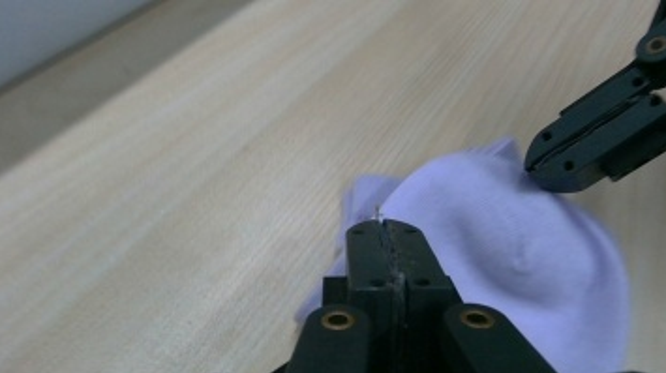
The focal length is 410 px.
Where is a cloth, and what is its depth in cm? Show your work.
Pixel: (526, 253)
Edge pixels: (401, 180), (627, 310)
Size in the image = √((627 − 401)² + (310 − 180)²) = 261 px
Physical size ≈ 7.4 cm
Distance from the camera = focal length × physical size / size in the image = 410 × 7.4 / 261 = 11.6 cm
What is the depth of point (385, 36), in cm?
20.6
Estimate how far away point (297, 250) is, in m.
0.138
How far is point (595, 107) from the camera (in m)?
0.125
